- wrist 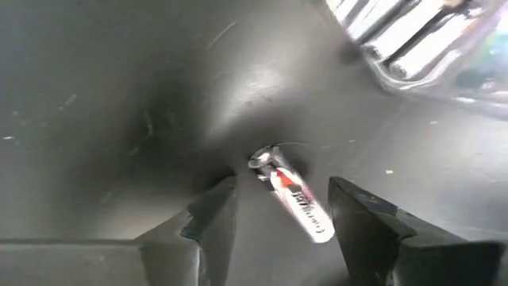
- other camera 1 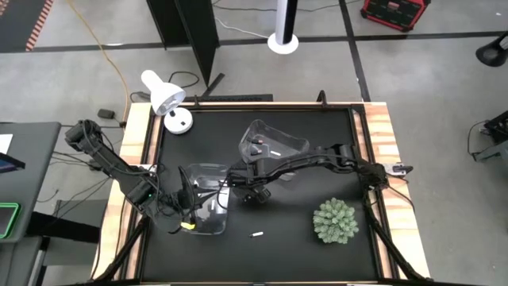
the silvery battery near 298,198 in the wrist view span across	0.6 in.
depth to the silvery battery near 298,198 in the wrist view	4.6 in.
